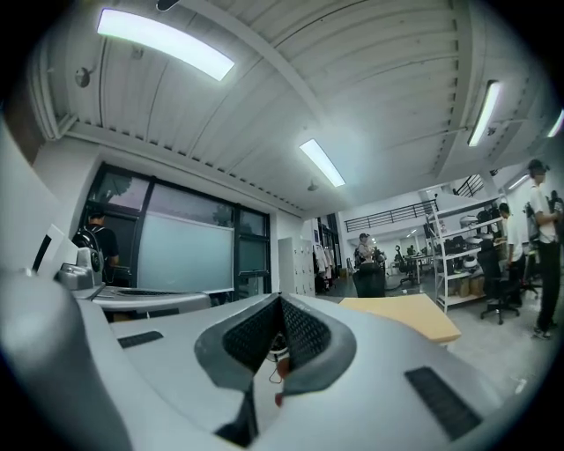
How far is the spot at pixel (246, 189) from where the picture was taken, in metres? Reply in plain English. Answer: Looks like 2.49 m.
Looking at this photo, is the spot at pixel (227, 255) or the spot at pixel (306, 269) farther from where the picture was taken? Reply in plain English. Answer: The spot at pixel (306, 269), I'd say.
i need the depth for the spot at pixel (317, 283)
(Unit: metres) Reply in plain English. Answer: 3.75 m.
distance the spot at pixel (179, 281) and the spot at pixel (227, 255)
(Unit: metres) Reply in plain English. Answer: About 0.96 m apart.
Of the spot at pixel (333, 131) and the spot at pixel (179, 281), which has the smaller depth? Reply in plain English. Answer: That would be the spot at pixel (333, 131).
